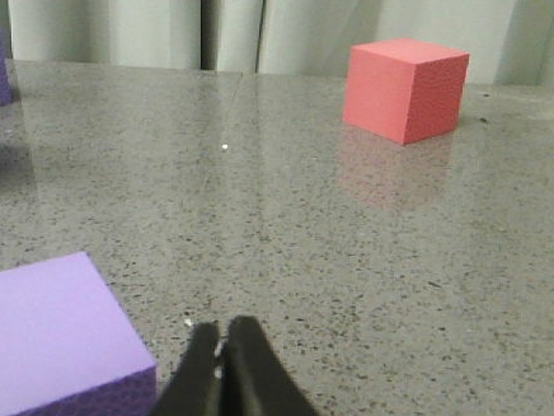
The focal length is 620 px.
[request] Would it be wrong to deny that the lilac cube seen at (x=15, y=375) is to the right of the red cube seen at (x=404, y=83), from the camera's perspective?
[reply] No
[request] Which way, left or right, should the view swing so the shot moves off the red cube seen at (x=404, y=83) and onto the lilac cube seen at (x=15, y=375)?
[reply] Left
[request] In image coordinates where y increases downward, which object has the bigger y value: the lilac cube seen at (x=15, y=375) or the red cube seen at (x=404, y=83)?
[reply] The lilac cube
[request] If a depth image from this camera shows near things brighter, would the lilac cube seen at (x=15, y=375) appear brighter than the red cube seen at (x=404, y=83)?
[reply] Yes
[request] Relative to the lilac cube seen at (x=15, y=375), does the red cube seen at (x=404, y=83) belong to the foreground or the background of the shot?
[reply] The background
